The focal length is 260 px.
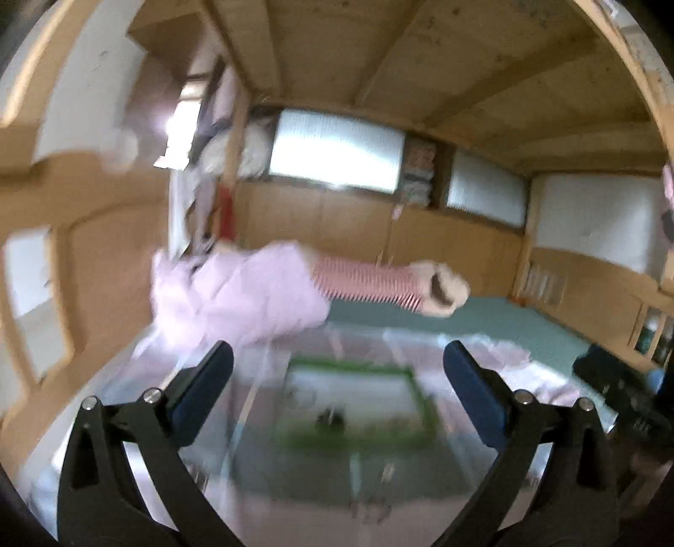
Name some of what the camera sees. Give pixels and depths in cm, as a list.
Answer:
- green-edged tray (411,383): 50.6 cm

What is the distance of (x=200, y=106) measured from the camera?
109.1 centimetres

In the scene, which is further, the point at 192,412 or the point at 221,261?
the point at 221,261

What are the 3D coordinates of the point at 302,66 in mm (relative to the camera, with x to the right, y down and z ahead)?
(-136, -796, 792)

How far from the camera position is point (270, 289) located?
74.5 centimetres

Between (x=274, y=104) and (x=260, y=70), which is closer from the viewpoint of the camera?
(x=260, y=70)

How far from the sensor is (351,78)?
86.4 centimetres

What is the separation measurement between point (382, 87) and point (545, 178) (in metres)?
1.33

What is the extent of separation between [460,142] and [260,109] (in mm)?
1138

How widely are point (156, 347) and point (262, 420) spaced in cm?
34.2

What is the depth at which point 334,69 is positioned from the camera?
80.1cm

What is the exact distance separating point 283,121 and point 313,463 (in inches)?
57.34

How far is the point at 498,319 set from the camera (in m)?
1.11

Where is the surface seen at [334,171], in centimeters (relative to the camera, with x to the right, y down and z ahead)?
(-1.3, -52.0, 133.8)

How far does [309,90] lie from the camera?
102.4 cm

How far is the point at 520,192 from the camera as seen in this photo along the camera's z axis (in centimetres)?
144.5

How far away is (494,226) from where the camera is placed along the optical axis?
4.815 ft

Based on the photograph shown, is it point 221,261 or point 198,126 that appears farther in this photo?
point 198,126
